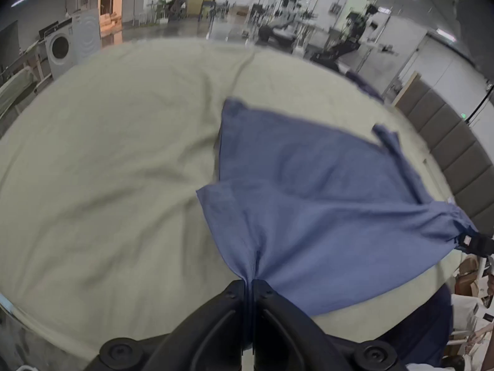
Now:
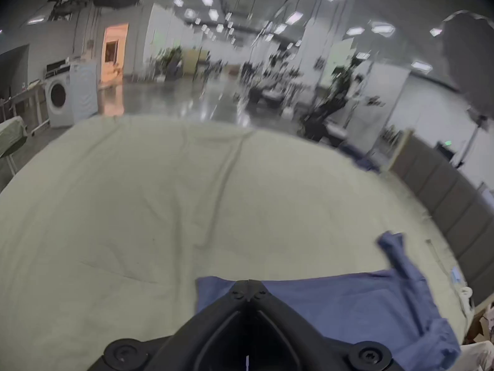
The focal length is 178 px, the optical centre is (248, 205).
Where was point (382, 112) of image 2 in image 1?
[395, 62]
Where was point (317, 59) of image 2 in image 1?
[333, 5]
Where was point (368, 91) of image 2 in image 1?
[383, 40]
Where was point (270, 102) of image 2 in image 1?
[280, 40]
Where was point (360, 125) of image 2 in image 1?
[372, 71]
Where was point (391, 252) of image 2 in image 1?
[384, 137]
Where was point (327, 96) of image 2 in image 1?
[340, 38]
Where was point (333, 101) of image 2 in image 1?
[346, 43]
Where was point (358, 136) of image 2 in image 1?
[370, 81]
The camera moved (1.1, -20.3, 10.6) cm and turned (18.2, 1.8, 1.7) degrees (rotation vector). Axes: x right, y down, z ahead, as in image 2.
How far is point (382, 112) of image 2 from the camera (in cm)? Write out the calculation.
In image 1: (395, 62)
Lens distortion: too large to triangulate
Depth by eye ≈ 202.6 cm
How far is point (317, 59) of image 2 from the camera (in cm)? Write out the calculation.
In image 1: (333, 5)
Lens distortion: too large to triangulate
Depth by eye ≈ 414.6 cm
